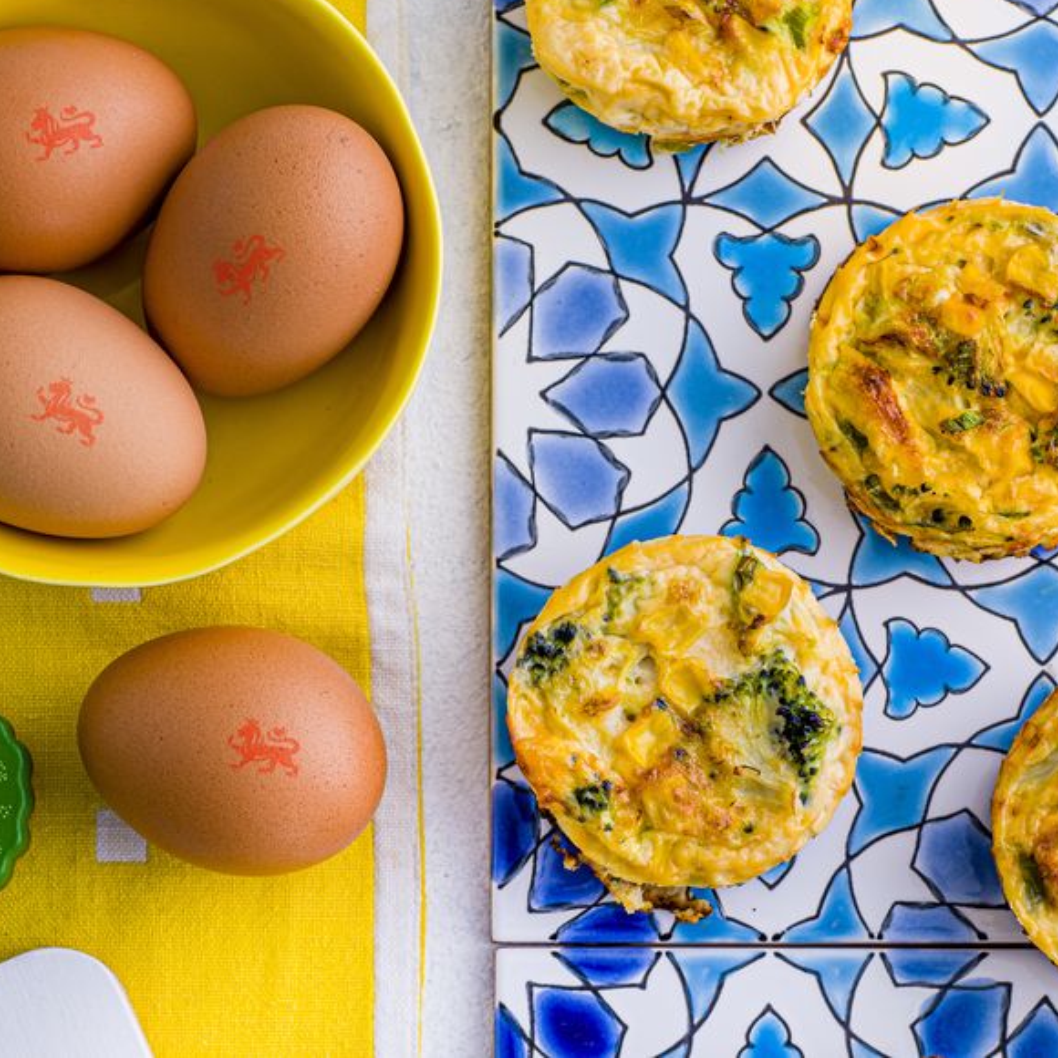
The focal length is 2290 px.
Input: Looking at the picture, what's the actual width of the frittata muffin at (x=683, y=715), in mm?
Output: Maybe 66 millimetres.
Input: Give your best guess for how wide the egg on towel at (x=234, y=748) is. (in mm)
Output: Close to 44 millimetres.
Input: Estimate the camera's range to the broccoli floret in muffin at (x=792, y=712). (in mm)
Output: Maybe 427 millimetres.
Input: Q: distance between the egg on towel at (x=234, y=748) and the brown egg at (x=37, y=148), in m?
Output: Roughly 0.111 metres in a straight line.
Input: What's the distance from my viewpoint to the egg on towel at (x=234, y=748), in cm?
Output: I'd say 41.1 centimetres.
